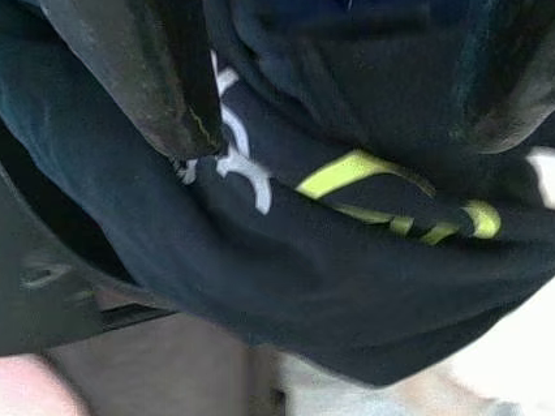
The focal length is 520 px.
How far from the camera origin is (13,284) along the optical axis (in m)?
0.419

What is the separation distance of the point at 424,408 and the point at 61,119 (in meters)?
0.936

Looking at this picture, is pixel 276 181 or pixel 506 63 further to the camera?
pixel 276 181

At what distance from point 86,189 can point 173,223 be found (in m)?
0.042

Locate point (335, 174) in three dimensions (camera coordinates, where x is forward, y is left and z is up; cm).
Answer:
(13.7, -1.5, 0.9)

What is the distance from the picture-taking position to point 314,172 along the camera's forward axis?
13.8cm

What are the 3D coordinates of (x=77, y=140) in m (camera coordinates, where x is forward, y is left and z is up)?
(0.195, 0.075, 0.026)

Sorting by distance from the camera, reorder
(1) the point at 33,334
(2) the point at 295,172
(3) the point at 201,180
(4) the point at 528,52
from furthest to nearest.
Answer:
(1) the point at 33,334, (3) the point at 201,180, (2) the point at 295,172, (4) the point at 528,52

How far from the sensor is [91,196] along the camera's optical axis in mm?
200

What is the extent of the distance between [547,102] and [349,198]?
6.7cm

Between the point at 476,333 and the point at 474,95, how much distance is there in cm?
14.1

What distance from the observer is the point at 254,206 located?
0.155 meters

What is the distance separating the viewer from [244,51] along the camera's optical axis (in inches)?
6.11

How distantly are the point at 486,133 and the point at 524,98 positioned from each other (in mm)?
14

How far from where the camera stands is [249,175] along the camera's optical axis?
0.150m

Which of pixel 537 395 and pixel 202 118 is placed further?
pixel 537 395

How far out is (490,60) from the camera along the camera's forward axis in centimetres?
7.8

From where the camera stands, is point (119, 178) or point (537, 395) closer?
point (119, 178)

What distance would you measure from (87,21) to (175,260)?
0.446 ft

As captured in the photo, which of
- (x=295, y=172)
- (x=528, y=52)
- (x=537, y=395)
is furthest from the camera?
(x=537, y=395)

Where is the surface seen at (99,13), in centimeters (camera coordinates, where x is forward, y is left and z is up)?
(6.1, 2.1, 2.3)

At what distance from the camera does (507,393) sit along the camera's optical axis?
2.874 ft

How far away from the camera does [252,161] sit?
146 millimetres
